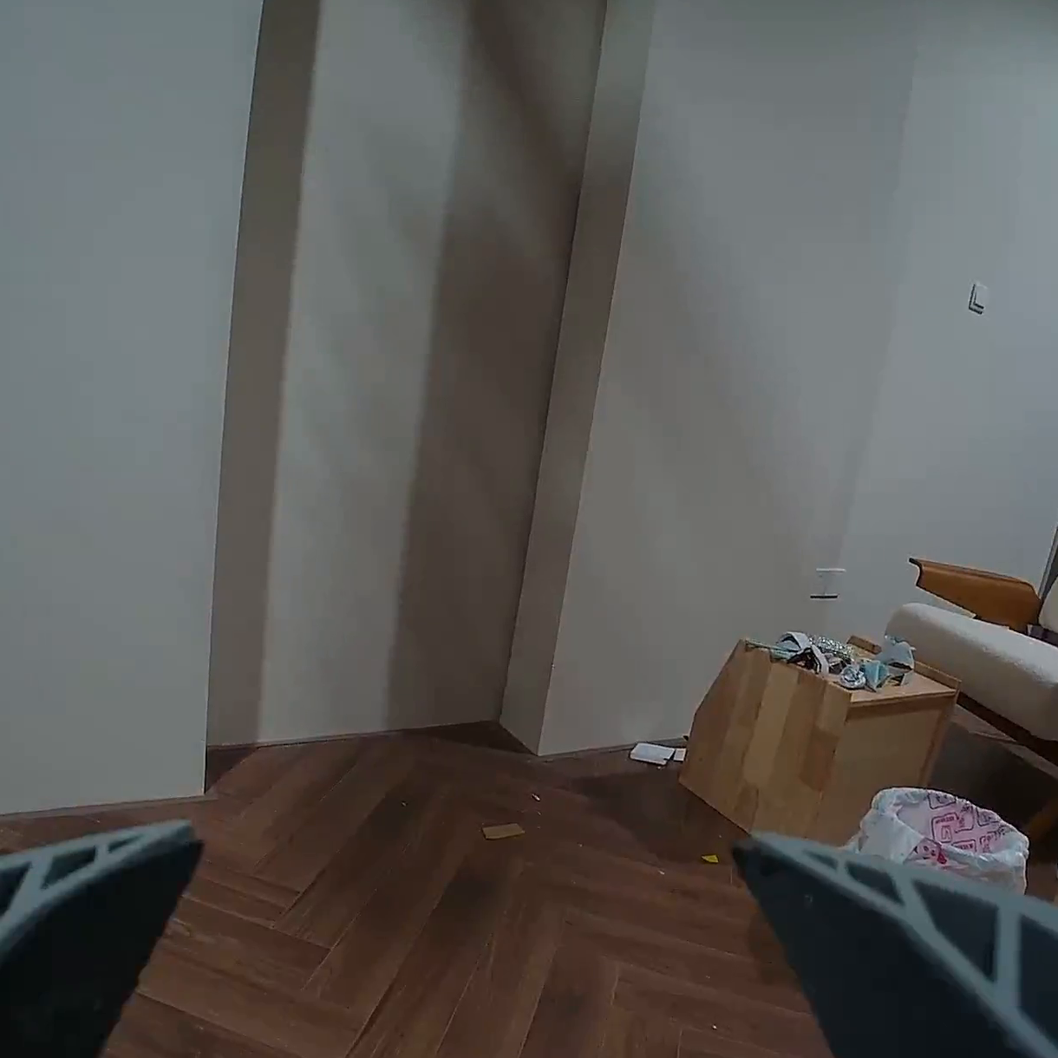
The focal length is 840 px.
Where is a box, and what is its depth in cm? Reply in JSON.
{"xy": [794, 755], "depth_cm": 167.8}
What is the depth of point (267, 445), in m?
1.710
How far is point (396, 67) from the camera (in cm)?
160.4
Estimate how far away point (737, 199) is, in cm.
185.7
